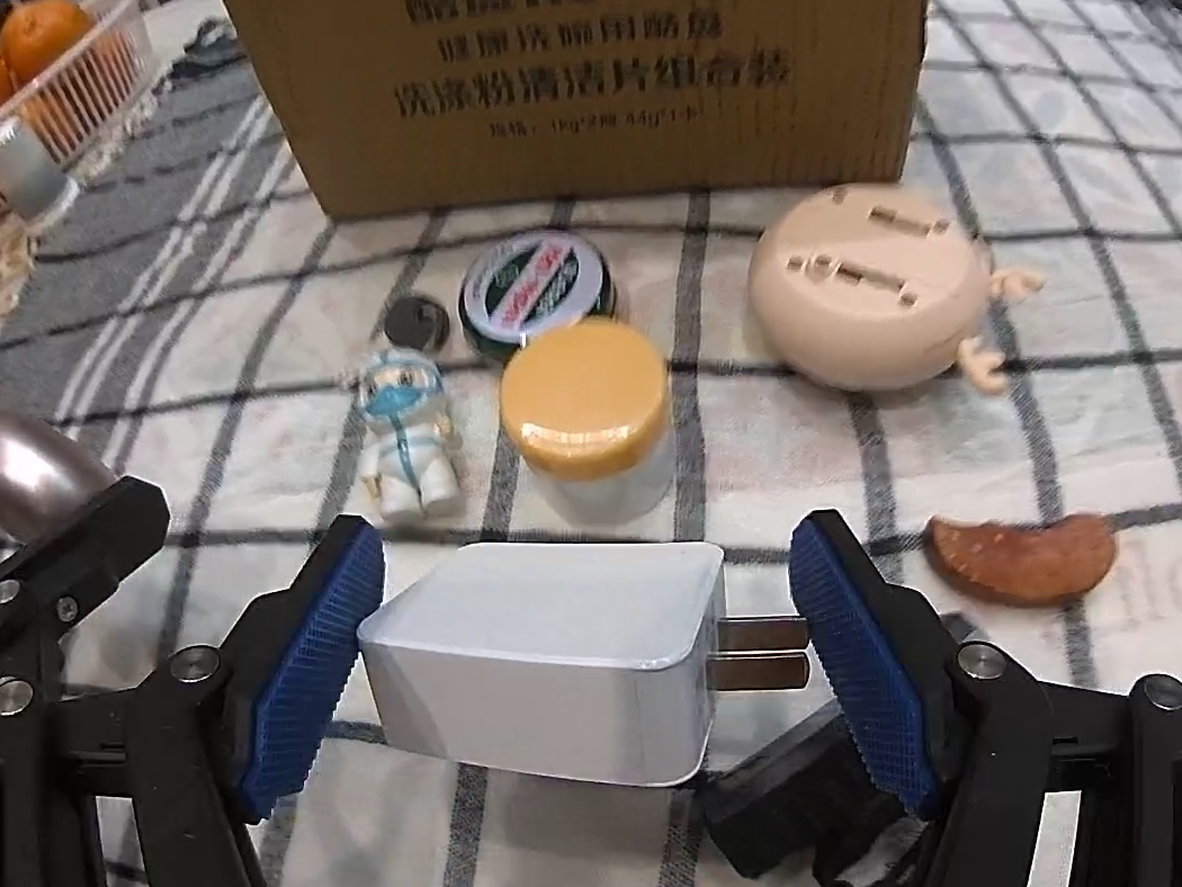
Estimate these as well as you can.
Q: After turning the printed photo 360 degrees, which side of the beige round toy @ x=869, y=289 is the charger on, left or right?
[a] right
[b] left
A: [b]
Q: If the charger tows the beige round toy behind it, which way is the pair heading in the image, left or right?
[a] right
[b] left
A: [b]
